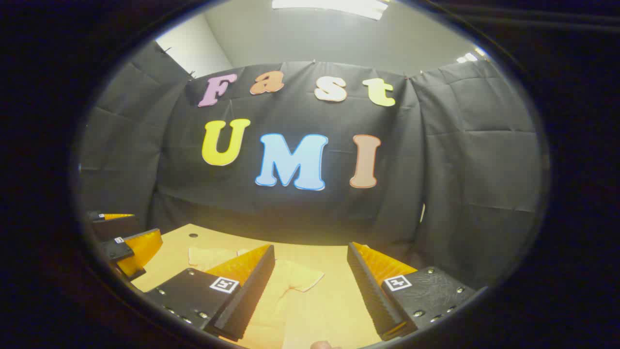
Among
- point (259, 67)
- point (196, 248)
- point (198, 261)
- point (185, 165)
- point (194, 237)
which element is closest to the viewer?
point (198, 261)

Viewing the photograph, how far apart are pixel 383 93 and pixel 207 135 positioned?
1.134 meters

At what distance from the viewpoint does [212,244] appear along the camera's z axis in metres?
0.587

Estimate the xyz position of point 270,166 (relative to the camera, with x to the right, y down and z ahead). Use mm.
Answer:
(-198, -70, 754)

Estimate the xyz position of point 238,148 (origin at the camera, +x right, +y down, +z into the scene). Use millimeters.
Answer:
(-386, -184, 750)

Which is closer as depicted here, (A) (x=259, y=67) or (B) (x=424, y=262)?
(B) (x=424, y=262)

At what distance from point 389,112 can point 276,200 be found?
0.868 meters

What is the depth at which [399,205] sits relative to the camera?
0.742 meters

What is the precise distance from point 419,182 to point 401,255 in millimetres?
489

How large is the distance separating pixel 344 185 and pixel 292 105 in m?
0.571

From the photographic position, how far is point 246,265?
9.6 cm

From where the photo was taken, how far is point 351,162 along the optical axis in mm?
763

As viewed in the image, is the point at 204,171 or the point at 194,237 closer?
the point at 194,237

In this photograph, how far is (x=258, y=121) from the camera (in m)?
0.771

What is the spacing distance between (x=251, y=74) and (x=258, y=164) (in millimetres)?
765

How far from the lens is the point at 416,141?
710 millimetres

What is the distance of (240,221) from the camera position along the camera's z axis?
75.8cm

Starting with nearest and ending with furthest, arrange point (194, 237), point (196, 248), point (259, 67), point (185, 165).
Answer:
point (196, 248), point (194, 237), point (185, 165), point (259, 67)

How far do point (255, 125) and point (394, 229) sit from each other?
102.0cm

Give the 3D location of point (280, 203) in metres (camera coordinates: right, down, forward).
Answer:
(-0.149, 0.139, 0.760)

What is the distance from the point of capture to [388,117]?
0.765 m

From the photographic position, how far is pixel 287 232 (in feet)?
2.558

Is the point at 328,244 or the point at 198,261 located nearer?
the point at 198,261
